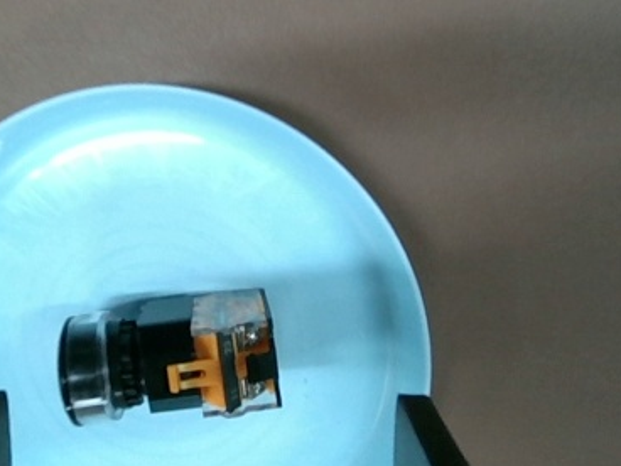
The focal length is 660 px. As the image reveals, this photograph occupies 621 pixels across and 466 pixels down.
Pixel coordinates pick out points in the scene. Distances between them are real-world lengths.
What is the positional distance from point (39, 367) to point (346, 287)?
0.371 ft

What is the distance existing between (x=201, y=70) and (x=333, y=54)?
44 mm

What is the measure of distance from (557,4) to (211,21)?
11.1 cm

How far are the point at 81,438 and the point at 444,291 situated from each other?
140 millimetres

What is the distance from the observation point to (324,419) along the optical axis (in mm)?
233

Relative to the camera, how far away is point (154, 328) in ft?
0.654

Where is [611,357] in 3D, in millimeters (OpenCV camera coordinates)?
(101, 41, 236)

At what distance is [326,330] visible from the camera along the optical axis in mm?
226

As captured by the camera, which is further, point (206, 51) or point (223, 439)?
point (223, 439)

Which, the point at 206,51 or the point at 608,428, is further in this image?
the point at 608,428

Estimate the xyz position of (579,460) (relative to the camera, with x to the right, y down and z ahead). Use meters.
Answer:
(0.093, 0.079, 0.244)

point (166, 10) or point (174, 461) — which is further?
point (174, 461)

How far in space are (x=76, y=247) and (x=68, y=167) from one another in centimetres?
2.8

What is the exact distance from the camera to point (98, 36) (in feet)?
0.694

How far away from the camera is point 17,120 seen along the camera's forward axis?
20.0cm

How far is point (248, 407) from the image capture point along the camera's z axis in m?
0.200

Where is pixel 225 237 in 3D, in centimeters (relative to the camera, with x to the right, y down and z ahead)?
(-2.9, 0.1, 21.6)

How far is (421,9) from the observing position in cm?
21.0

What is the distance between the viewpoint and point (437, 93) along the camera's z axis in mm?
216

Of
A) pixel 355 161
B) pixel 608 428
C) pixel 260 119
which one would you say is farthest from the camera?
pixel 608 428

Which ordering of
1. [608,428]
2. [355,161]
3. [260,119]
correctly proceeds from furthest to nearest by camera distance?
1. [608,428]
2. [355,161]
3. [260,119]

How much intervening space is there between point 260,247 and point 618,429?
13.9cm

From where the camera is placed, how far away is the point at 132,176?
21.0 centimetres
